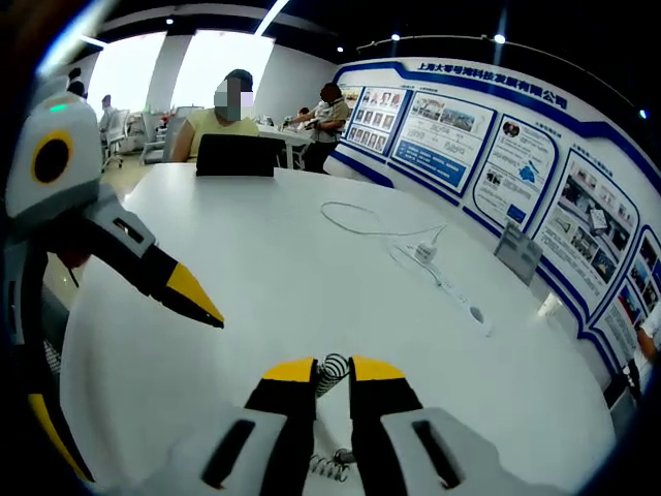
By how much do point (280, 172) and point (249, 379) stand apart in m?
0.643

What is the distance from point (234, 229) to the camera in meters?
0.316

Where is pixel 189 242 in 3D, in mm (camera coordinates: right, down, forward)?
(-203, -18, 255)

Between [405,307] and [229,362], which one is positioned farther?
[405,307]

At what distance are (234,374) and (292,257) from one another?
189 millimetres

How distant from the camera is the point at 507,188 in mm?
1446

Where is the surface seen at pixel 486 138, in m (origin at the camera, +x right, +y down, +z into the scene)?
(1.498, -1.142, 1.511)

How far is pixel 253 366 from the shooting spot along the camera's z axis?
6.32 inches

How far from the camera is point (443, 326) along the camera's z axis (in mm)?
285

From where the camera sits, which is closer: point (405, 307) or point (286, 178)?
point (405, 307)

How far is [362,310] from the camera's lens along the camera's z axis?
0.264m

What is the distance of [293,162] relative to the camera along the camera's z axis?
2172 mm

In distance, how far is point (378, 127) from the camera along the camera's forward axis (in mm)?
2740

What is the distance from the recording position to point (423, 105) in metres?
2.043

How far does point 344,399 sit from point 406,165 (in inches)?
108.12

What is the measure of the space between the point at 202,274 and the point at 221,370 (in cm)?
12.3

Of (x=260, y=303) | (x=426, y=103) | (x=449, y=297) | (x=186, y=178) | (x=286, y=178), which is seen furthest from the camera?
(x=426, y=103)

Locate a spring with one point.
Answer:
[331, 373]
